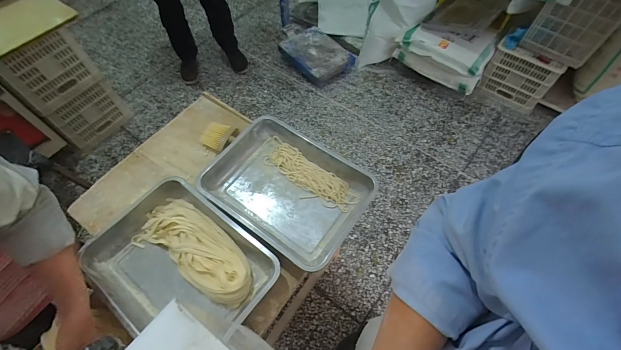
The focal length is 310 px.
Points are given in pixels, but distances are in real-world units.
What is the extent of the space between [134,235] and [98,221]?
110mm

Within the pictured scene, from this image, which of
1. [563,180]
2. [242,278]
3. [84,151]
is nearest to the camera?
[563,180]

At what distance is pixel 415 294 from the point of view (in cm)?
29.8

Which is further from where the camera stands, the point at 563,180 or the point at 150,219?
the point at 150,219

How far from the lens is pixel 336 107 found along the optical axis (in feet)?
5.790

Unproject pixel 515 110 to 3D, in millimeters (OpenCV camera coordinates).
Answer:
(1094, -345, 1664)

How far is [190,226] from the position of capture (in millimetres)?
736

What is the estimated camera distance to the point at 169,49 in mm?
1924

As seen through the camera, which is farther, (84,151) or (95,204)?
(84,151)

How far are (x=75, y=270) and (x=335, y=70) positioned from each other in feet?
4.852

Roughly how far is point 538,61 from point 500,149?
0.421 meters

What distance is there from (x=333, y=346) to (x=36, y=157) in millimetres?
1274

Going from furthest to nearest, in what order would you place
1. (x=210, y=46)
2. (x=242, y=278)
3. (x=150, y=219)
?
1. (x=210, y=46)
2. (x=150, y=219)
3. (x=242, y=278)

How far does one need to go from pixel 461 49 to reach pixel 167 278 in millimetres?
1565

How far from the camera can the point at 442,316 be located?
11.16 inches

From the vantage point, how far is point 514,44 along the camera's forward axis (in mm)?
1440

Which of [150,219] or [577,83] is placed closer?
[150,219]

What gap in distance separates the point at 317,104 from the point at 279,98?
0.222m

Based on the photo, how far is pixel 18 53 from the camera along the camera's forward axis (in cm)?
117.0

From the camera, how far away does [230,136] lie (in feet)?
2.913

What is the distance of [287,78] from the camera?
1836 millimetres

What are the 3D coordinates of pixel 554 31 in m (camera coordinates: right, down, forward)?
(1.061, -0.622, 1.358)

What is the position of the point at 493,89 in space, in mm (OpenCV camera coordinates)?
(964, -452, 1645)
